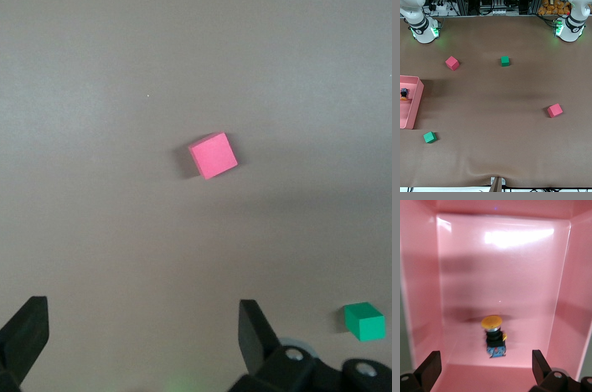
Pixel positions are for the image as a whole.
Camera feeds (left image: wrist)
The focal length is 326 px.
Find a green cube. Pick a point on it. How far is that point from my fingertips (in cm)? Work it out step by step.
Where the fingertips would meet: at (144, 317), depth ≈ 16.4 cm
Green cube: at (365, 321), depth ≈ 61.3 cm
Ahead = object depth - fingertip depth = 61.3 - 16.4 = 44.9 cm
Right of the fingertips ≈ 39.4 cm
Down from the fingertips ≈ 17.9 cm
Total distance = √(ahead² + right² + down²) = √(44.9² + 39.4² + 17.9²) = 62.4 cm
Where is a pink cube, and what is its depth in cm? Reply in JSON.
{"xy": [212, 156], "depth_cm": 53.5}
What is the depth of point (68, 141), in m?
0.58
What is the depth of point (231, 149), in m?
0.59
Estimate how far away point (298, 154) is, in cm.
59.6
